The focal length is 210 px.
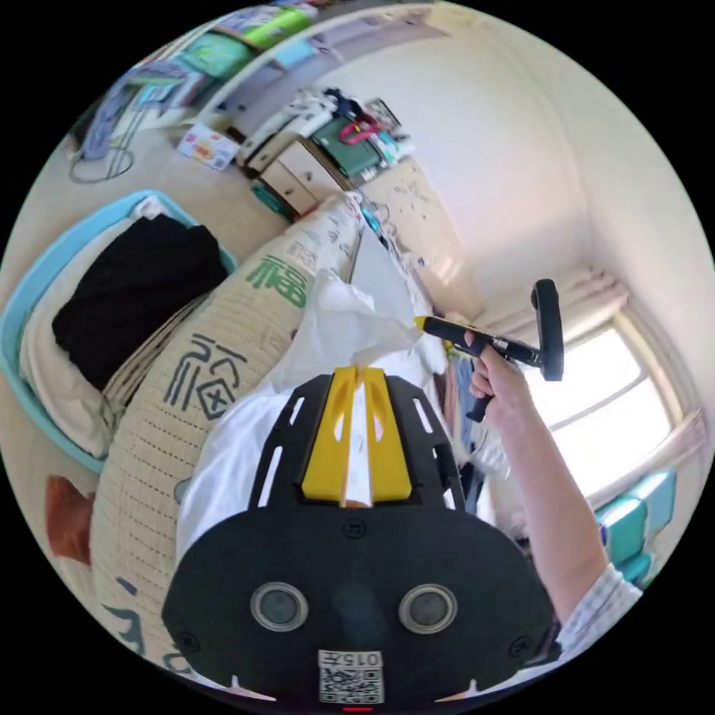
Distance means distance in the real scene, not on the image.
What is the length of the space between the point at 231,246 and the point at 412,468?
134.3 cm

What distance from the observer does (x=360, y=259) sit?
2.376 ft

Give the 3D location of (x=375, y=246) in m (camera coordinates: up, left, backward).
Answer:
(0.719, -0.085, -1.147)

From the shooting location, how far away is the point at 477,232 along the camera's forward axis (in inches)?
79.76

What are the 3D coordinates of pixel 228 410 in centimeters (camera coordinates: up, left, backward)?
(-4.3, 12.8, -17.5)

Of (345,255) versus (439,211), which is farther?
(439,211)

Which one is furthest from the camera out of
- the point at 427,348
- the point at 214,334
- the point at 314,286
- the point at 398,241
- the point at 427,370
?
the point at 398,241

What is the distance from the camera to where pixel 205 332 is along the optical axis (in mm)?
198

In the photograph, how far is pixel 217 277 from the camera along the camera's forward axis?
0.45 metres

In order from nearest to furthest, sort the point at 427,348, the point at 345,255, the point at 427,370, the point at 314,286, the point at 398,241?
the point at 314,286, the point at 345,255, the point at 427,370, the point at 427,348, the point at 398,241

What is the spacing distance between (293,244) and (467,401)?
0.84m

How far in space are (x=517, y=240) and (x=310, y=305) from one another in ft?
10.07

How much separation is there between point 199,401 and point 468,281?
3.11 metres

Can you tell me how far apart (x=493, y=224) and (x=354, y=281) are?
2577mm

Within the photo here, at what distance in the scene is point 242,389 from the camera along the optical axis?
0.644 ft

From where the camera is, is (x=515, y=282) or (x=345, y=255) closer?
(x=345, y=255)

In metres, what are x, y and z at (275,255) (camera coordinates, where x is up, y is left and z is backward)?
(0.219, 0.172, -0.364)

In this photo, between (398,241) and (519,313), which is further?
(519,313)

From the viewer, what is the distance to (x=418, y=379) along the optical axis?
66.2 centimetres

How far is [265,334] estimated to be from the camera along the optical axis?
251 millimetres

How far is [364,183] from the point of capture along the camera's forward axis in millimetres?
1596

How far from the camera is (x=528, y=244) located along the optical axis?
1967 mm

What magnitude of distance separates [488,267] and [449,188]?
1194 mm
